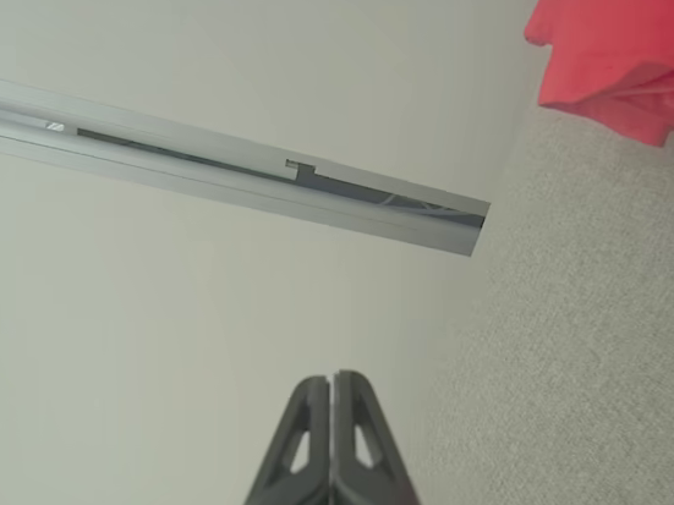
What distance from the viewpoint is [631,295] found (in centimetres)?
23.4

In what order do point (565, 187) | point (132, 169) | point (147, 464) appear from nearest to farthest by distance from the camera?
point (565, 187) < point (132, 169) < point (147, 464)

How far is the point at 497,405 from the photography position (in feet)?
1.07

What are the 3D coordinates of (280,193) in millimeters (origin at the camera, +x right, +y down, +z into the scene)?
(-57, -59, 621)

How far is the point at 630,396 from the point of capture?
219 mm

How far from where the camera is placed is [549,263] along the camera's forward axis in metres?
0.31

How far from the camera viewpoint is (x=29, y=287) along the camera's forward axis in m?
0.64

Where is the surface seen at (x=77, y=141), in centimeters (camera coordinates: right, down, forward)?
(-25.1, -10.7, 58.8)

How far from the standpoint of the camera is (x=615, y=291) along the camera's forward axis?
0.808 ft

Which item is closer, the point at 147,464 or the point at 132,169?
the point at 132,169

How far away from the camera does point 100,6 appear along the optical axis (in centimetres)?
54.2

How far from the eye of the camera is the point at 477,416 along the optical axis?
351 millimetres

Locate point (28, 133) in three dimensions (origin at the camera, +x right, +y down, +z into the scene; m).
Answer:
(-0.295, -0.113, 0.580)

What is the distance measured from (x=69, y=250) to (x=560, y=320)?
0.52m

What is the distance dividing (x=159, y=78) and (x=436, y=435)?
404 mm

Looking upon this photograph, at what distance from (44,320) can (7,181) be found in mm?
159

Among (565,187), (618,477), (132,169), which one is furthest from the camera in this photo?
(132,169)

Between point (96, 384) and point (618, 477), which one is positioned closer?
point (618, 477)

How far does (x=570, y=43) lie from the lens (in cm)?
22.3

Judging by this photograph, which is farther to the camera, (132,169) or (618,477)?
(132,169)

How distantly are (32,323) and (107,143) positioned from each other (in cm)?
22.7

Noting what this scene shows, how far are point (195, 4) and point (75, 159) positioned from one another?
0.614 ft
